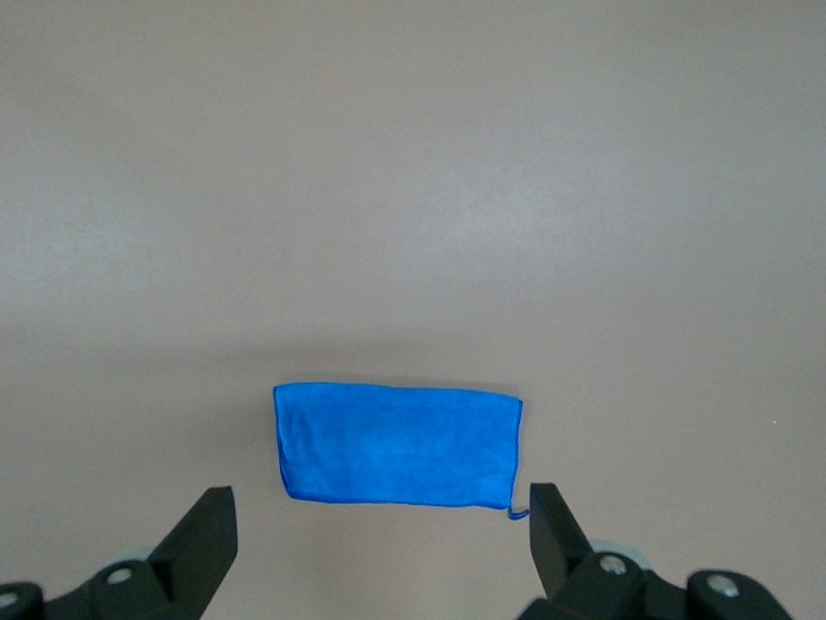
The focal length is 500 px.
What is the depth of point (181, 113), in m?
0.58
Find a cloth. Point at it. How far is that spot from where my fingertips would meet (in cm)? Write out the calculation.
Where the fingertips would meet: pixel (383, 494), depth: about 16.4 cm
Cloth: pixel (377, 444), depth: about 61.5 cm
Ahead = object depth - fingertip depth = 61.5 - 16.4 = 45.1 cm
Right of the fingertips: about -3.7 cm
Down from the fingertips: about 10.4 cm
Straight-line distance = sqrt(ahead^2 + right^2 + down^2) = sqrt(45.1^2 + (-3.7)^2 + 10.4^2) = 46.4 cm
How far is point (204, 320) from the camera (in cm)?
60.8
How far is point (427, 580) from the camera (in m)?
0.63
